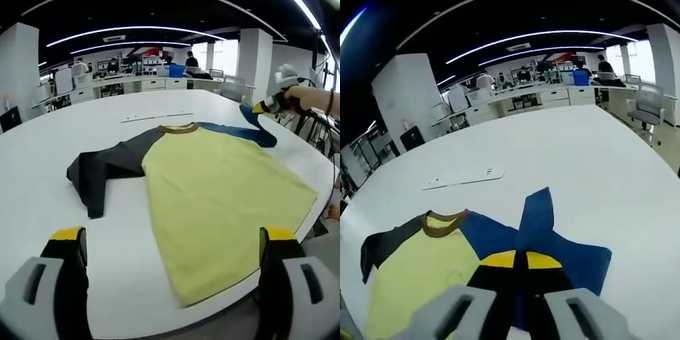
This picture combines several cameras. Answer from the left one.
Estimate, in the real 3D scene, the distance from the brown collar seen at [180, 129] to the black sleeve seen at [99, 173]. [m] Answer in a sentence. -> Taking depth into account, the brown collar seen at [180, 129] and the black sleeve seen at [99, 173] are 0.276 m apart.
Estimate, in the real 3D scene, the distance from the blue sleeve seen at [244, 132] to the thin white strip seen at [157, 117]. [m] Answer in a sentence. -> Taking depth into account, the blue sleeve seen at [244, 132] and the thin white strip seen at [157, 117] are 0.316 m apart.
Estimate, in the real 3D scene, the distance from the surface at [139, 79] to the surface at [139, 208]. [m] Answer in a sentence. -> Taking depth into account, the surface at [139, 79] and the surface at [139, 208] are 2.375 m apart.
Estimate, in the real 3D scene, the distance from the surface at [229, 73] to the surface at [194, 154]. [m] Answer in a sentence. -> Taking depth into account, the surface at [229, 73] and the surface at [194, 154] are 5.432 m apart.
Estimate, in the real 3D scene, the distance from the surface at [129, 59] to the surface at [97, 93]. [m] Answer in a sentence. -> Taking depth into account, the surface at [129, 59] and the surface at [97, 93] are 3.608 m apart.
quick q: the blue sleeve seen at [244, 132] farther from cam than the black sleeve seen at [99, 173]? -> yes
